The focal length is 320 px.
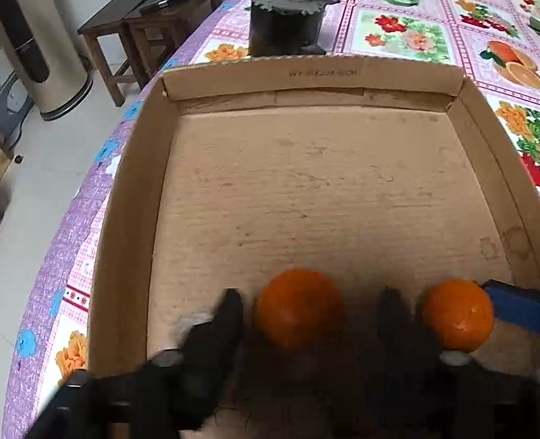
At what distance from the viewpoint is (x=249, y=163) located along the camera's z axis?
184 millimetres

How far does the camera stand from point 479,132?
16.7 cm

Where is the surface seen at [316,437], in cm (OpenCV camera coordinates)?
(1.7, 9.2, 11.3)

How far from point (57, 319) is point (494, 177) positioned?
268 mm

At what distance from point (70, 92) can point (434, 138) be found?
1893 millimetres

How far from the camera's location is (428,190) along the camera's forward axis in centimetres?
16.8

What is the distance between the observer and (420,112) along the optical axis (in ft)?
0.655

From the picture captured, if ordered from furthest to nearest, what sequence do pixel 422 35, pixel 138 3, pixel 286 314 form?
pixel 138 3
pixel 422 35
pixel 286 314

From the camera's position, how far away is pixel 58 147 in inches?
53.51

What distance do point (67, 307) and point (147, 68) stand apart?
1334mm

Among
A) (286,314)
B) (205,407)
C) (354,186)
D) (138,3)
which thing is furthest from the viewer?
(138,3)

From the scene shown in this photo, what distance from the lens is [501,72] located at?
0.757 ft

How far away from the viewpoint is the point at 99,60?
1.174 meters

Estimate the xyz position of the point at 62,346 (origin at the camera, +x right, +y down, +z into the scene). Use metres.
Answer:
(-0.117, 0.069, 0.141)

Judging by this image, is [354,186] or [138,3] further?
[138,3]

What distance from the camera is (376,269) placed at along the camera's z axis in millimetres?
148

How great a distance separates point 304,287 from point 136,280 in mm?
81

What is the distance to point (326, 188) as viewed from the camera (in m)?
0.172

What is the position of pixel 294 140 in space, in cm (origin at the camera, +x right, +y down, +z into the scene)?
(1.4, -4.8, 19.1)

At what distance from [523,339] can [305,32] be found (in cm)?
24.6

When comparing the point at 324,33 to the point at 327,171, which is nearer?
the point at 327,171

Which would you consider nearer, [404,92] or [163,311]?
[163,311]

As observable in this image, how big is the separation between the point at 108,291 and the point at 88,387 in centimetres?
6.1
